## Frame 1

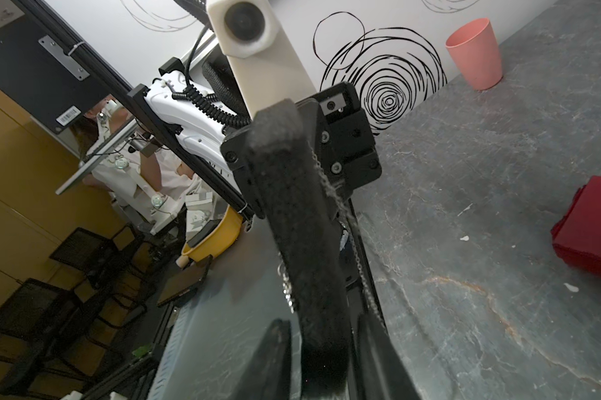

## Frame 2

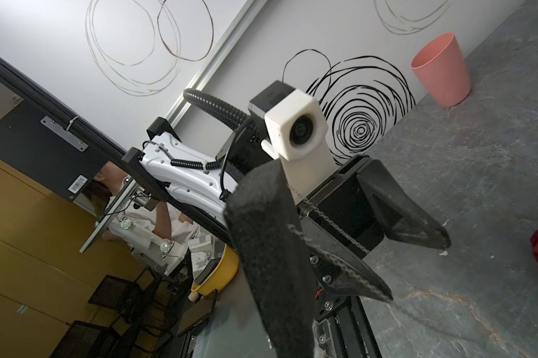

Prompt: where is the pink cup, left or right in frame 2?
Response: right

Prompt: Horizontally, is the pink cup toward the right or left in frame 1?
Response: right

